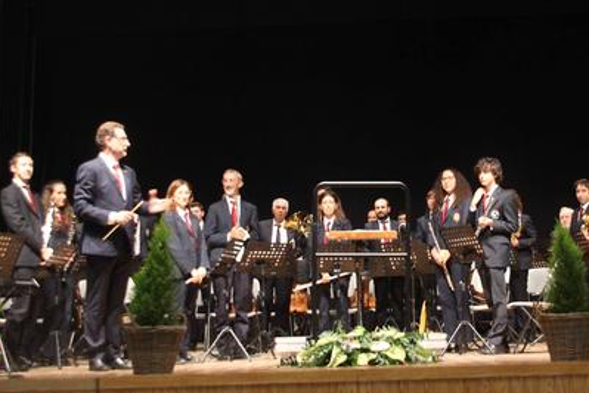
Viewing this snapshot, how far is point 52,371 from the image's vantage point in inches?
304

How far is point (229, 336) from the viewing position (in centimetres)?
911

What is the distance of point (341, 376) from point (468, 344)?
4.56 meters

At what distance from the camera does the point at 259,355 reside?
30.3ft

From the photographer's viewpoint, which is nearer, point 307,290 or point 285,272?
point 285,272

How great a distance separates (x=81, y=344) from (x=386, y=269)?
121 inches

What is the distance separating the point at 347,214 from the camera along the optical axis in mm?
15397

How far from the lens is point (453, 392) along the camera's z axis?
463cm

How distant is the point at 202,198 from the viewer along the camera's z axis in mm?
15421

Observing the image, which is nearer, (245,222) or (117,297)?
(117,297)

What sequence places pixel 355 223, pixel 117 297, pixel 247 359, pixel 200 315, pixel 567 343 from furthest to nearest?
1. pixel 355 223
2. pixel 200 315
3. pixel 247 359
4. pixel 117 297
5. pixel 567 343

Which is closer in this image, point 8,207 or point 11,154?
point 8,207

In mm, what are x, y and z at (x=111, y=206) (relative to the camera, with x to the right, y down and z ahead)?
(-1247, 64, 6900)

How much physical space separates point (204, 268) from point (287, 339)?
99 cm

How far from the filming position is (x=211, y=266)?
9679 millimetres

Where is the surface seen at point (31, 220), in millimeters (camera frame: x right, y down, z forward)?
(-2126, 194, 8244)

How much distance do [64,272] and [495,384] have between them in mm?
5313

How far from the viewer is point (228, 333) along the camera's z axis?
8962mm

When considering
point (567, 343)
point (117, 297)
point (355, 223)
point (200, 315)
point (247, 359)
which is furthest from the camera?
point (355, 223)

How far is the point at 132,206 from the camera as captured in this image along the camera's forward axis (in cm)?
709

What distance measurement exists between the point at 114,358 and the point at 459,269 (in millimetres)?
3524

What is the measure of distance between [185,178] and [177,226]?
666cm

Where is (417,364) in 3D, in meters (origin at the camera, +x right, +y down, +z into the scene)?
(0.62, 0.85, 5.06)
